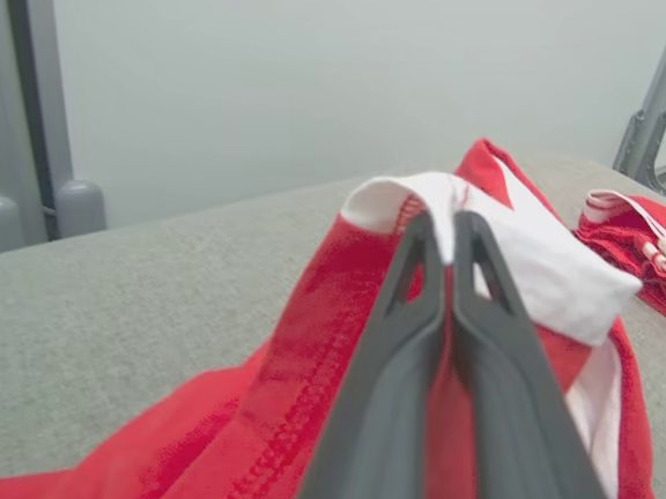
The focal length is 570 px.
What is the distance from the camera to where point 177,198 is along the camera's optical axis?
0.681 meters

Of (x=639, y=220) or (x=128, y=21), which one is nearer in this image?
(x=639, y=220)

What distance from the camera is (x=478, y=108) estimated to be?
2.696 feet

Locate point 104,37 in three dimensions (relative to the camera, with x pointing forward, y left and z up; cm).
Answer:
(55.1, 20.4, 19.4)

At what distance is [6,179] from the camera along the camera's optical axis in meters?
0.585

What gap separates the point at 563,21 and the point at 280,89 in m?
0.469

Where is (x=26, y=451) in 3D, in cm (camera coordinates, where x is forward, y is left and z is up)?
(22.9, 10.4, -6.9)

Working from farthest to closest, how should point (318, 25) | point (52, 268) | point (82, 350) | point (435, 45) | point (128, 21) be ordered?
point (435, 45) > point (318, 25) > point (128, 21) > point (52, 268) > point (82, 350)

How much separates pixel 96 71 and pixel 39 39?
0.051 meters

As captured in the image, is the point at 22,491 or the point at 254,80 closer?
the point at 22,491

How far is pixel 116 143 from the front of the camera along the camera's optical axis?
2.019 ft

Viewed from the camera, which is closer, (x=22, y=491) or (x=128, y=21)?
(x=22, y=491)

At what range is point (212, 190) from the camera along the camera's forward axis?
0.694m

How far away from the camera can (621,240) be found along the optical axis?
34.4cm

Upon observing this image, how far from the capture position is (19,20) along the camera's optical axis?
0.520 meters

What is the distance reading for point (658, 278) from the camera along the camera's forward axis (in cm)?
31.3

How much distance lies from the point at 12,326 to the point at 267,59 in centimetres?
42.7

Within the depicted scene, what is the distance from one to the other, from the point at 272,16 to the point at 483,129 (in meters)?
0.381

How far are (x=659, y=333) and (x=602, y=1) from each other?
0.733 m

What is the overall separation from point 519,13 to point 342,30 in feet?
0.944

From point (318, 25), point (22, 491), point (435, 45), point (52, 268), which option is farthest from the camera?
point (435, 45)

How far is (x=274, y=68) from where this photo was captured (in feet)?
2.109

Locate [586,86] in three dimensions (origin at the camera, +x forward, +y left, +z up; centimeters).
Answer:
(92.2, -44.2, 28.8)
